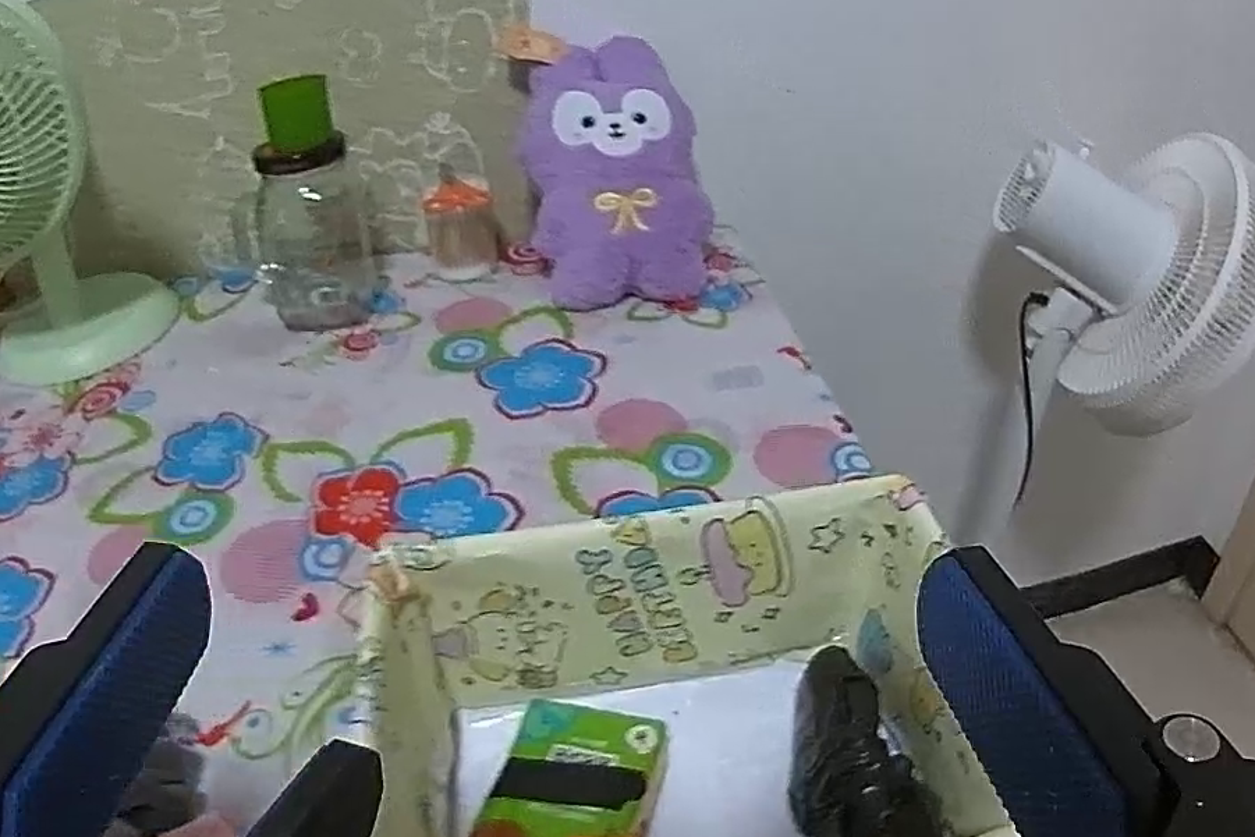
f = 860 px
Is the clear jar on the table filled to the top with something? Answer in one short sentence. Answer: No, the clear jar looks mostly empty.
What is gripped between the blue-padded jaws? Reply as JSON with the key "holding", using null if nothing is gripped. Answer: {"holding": null}
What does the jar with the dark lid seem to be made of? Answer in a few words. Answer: Clear glass or plastic
When you look at this picture and think about how far things are from the camera, which would you say is nearer, the green tissue pack located at 568,797 or the purple plush bunny located at 617,177? Format: JSON Answer: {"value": "green tissue pack"}
Before I pick it up, is the purple plush bunny located at 617,177 wider than 30 centimeters? Format: JSON Answer: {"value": false}
